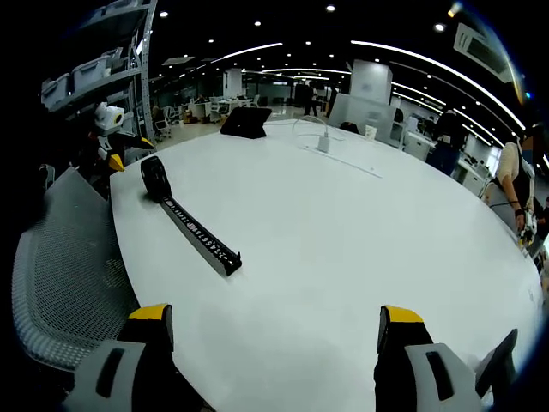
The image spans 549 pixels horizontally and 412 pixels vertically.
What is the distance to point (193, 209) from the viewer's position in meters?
0.293

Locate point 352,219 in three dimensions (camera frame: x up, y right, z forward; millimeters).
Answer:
(-3, 132, 294)

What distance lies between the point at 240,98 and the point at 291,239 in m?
4.785

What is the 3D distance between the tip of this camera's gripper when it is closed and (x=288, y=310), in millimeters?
58

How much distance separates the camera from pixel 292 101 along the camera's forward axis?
14.706 ft

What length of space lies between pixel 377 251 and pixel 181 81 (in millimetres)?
5948

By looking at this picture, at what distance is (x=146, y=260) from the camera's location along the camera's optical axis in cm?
20.1

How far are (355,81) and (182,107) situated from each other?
14.804ft

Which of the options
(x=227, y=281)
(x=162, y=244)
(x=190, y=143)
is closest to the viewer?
(x=227, y=281)

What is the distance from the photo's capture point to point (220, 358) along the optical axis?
0.408 feet

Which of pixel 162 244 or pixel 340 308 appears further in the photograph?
pixel 162 244

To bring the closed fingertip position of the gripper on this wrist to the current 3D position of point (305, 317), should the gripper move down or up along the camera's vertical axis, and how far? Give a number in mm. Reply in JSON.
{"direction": "down", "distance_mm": 40}

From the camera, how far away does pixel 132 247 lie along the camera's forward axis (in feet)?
0.703

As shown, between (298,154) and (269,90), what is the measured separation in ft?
17.739

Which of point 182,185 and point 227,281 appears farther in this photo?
point 182,185

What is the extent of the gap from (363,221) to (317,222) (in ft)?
0.285

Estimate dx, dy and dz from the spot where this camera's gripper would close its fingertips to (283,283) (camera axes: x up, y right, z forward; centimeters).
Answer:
(-1.3, 0.4, 7.1)

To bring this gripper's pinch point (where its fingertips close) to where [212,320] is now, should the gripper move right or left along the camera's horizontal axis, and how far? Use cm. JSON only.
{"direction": "left", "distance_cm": 6.9}

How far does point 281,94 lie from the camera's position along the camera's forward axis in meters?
4.542

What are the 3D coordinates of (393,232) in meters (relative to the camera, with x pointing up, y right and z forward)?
(-0.026, 0.205, 0.272)

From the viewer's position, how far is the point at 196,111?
3.556 m

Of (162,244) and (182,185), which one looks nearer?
(162,244)

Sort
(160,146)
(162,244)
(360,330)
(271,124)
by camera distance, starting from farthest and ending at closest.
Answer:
1. (160,146)
2. (271,124)
3. (162,244)
4. (360,330)

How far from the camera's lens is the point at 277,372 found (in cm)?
11.9

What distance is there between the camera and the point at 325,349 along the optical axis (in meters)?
0.136

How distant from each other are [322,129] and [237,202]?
0.832 m

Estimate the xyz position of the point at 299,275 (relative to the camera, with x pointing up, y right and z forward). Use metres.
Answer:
(-0.069, 0.027, 0.206)
